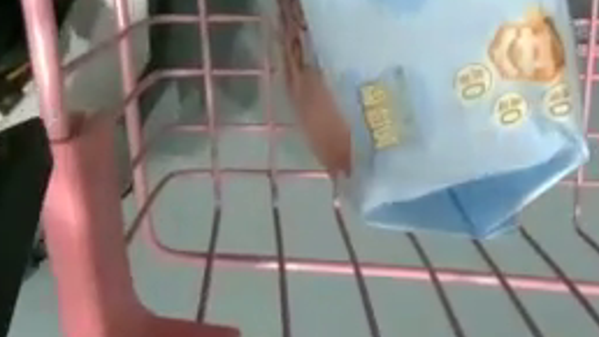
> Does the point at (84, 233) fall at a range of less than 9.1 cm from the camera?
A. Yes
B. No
B
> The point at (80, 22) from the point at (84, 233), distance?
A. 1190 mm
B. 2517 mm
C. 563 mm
C
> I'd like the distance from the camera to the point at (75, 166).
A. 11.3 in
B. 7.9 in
B
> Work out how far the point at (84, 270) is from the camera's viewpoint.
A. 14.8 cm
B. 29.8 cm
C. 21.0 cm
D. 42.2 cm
C
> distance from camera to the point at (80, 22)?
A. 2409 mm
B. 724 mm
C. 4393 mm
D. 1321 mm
B
